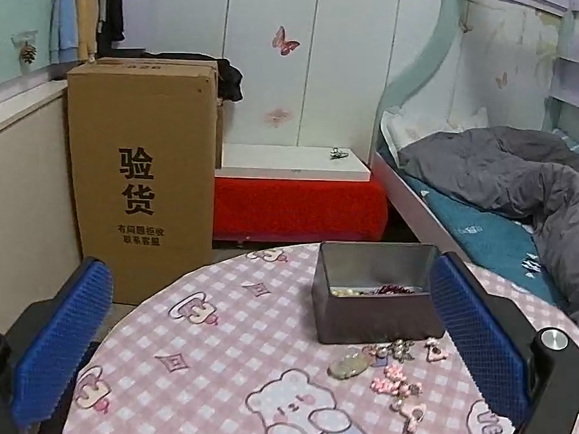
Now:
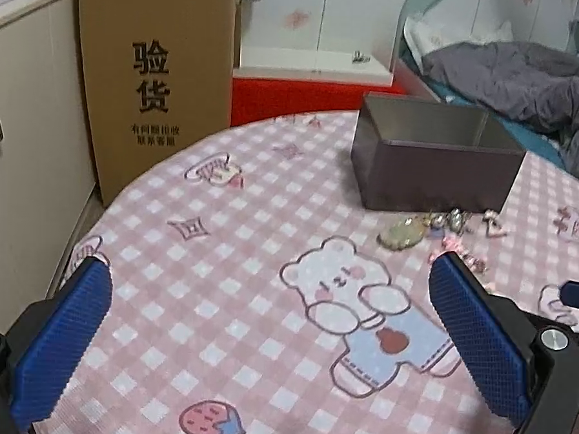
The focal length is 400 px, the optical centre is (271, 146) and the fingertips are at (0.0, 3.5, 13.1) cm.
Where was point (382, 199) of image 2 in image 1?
[334, 335]
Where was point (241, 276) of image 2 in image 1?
[215, 403]
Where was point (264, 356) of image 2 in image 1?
out of view
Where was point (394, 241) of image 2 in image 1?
[341, 372]
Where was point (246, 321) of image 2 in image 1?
out of view
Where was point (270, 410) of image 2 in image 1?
out of view
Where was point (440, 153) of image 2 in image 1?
[379, 300]
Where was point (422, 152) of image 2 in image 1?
[364, 301]
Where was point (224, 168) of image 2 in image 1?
[201, 306]
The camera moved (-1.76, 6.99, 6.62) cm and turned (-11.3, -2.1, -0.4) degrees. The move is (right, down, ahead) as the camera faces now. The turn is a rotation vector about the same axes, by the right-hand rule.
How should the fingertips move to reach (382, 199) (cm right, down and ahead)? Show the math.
In image 1: (334, 335)
Lens distortion: too large to triangulate
Estimated depth ~ 32.4 cm
Right of the camera ~ 9.3 cm
Down from the camera ~ 4.5 cm
Offset = (right, down, depth) - fingertips = (9.3, 4.5, 32.4) - (0.0, 3.5, 13.1) = (9.3, 1.0, 19.3) cm
Between the fingers? no
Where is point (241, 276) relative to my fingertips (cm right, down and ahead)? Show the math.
In image 1: (215, 403)
Lens distortion: too large to triangulate
Estimated depth ~ 25.7 cm
Right of the camera ~ -2.0 cm
Down from the camera ~ 8.7 cm
Offset = (right, down, depth) - fingertips = (-2.0, 8.7, 25.7) - (0.0, 3.5, 13.1) = (-2.0, 5.2, 12.6) cm
Between the fingers? no
